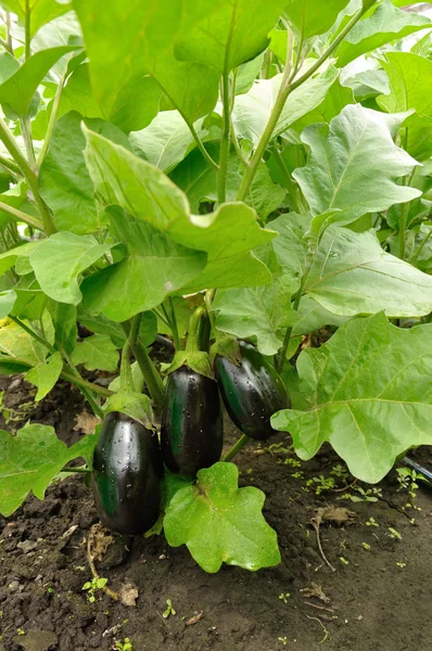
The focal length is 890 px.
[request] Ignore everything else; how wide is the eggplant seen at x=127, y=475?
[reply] about 89 mm
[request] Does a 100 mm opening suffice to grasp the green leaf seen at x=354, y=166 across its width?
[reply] no
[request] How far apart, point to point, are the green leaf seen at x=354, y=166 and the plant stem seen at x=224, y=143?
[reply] about 212 mm
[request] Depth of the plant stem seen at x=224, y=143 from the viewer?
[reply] about 1037 mm
